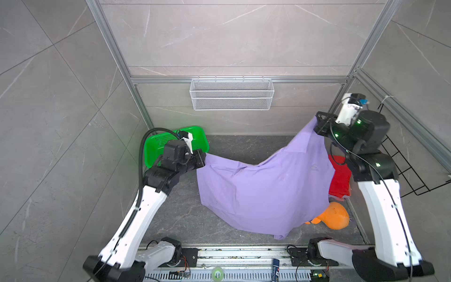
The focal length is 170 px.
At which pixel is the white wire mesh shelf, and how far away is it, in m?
(202, 96), 0.897 m
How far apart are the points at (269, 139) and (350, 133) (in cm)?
76.9
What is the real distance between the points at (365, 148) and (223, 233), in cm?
67.3
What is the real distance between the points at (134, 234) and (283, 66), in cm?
94.4
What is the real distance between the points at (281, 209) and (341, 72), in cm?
79.7
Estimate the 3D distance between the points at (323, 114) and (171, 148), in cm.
50.6
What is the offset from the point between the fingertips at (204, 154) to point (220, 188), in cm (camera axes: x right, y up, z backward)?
6.7, -15.1, -2.3
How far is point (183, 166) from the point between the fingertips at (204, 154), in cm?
17.1
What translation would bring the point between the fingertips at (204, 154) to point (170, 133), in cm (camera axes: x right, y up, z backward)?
-9.4, 7.4, 14.1
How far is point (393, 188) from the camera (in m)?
0.39
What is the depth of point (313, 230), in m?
0.83
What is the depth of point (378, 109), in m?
0.75
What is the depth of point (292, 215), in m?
0.74
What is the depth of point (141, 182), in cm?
46.0
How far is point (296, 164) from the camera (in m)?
0.69
